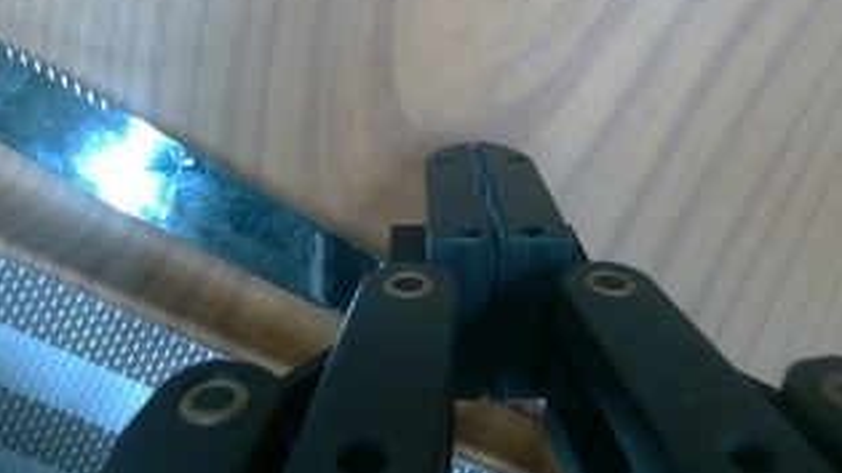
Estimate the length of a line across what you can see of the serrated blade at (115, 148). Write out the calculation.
Physical span ≈ 1.4 cm
Opposite edges: (91, 191), (132, 119)
Apparent span = √((132 − 91)² + (191 − 119)²) = 83 px
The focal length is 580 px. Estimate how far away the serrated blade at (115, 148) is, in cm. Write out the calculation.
Depth = focal length × physical span ÷ apparent span = 580 × 1.4 ÷ 83 = 9.8 cm
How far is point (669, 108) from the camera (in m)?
0.11
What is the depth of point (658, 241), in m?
0.11
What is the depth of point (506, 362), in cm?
8.3
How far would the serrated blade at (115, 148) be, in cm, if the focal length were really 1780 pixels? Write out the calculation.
Depth = focal length × physical span ÷ apparent span = 1780 × 1.4 ÷ 83 = 30.0 cm
